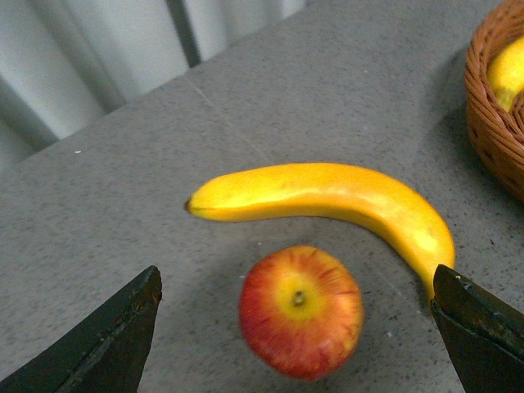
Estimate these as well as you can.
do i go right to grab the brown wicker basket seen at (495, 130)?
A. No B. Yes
B

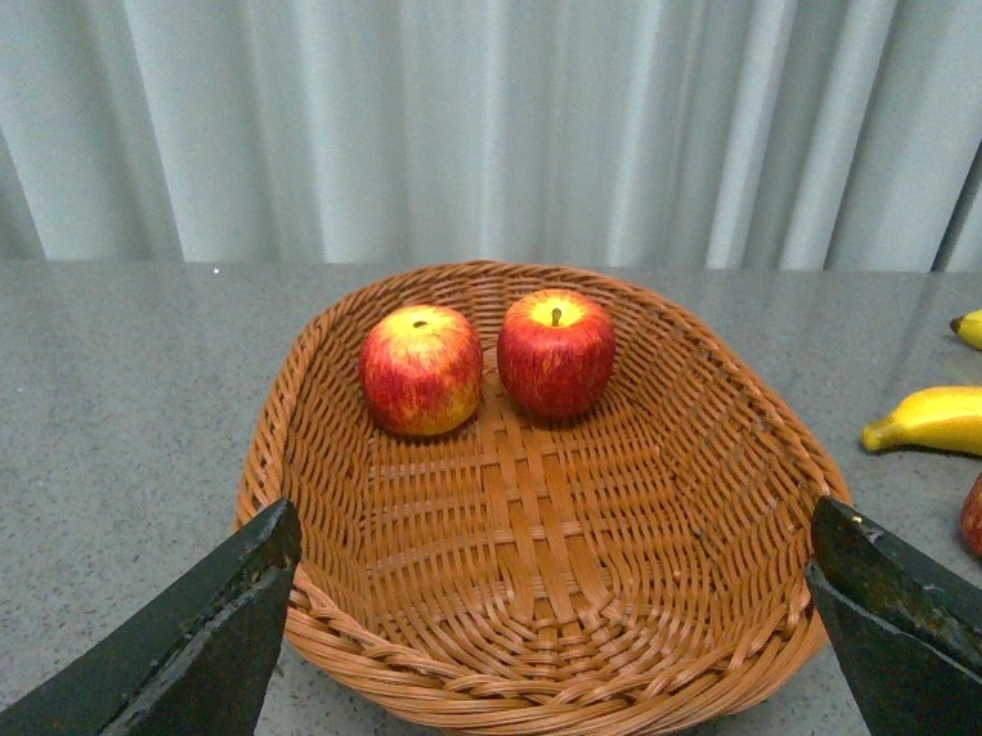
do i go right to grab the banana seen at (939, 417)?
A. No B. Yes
B

